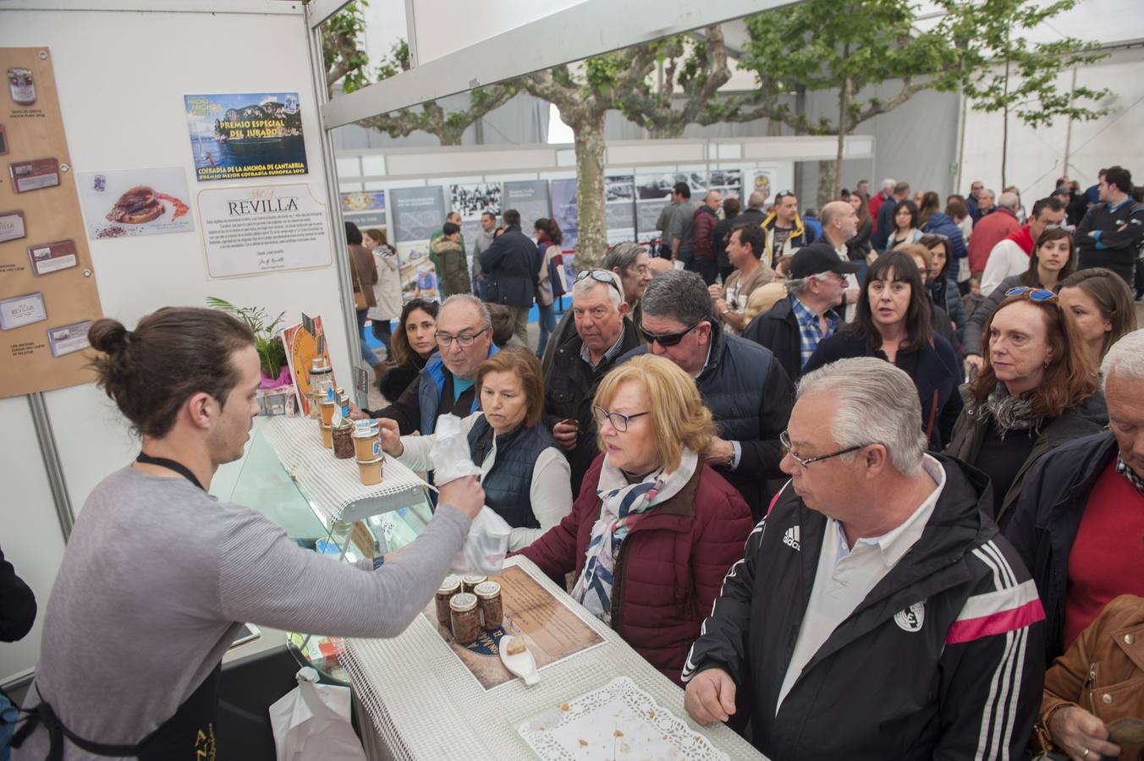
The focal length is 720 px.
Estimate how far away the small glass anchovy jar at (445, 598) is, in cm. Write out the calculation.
Edge pixels: (457, 575), (439, 625)
Actual span ≈ 14.6 cm
Apparent span = √((457 - 439)² + (625 - 575)²) = 53 px
Depth = focal length × actual span / apparent span = 720 × 14.6 / 53 = 198.3 cm
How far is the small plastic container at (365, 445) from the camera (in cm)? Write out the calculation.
Edge pixels: (371, 423), (371, 462)
Actual span ≈ 11.5 cm
Apparent span = 462 - 423 = 39 px
Depth = focal length × actual span / apparent span = 720 × 11.5 / 39 = 212.3 cm
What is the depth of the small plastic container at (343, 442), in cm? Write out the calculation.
Edge pixels: (341, 421), (344, 459)
Actual span ≈ 12.8 cm
Apparent span = √((344 - 341)² + (459 - 421)²) = 38 px
Depth = focal length × actual span / apparent span = 720 × 12.8 / 38 = 242.5 cm
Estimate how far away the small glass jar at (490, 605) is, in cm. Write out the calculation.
Edge pixels: (485, 580), (496, 630)
Actual span ≈ 13.9 cm
Apparent span = √((496 - 485)² + (630 - 580)²) = 51 px
Depth = focal length × actual span / apparent span = 720 × 13.9 / 51 = 196.2 cm
